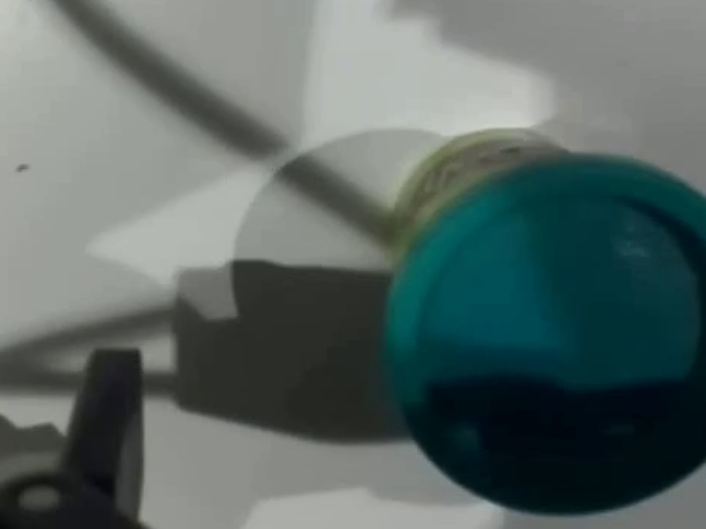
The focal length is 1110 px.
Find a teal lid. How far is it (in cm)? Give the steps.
Location: (572, 336)
Endpoints: (569, 514), (585, 155)
Apparent size = √((585 - 569)² + (514 - 155)²) = 359 px
Real size ≈ 4.9 cm
Distance = focal length · real size / apparent size = 1110 · 4.9 / 359 = 15.2 cm
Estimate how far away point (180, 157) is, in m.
0.198
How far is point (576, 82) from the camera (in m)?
0.192
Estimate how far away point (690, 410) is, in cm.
15.1
